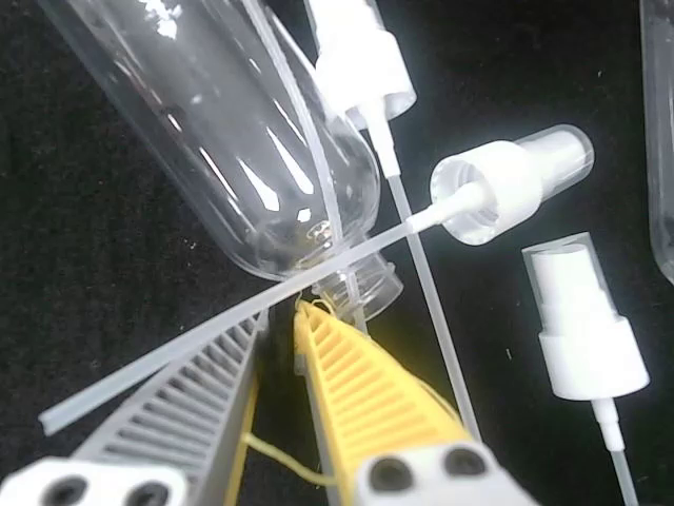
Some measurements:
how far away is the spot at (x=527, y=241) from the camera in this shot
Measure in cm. 14.4 centimetres
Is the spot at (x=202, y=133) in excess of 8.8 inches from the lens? nope
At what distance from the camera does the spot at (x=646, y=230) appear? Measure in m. 0.147 metres
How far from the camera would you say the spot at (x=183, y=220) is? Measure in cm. 13.8 centimetres
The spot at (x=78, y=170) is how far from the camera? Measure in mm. 138 millimetres
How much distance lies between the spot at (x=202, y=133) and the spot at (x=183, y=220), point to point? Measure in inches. 1.6 inches
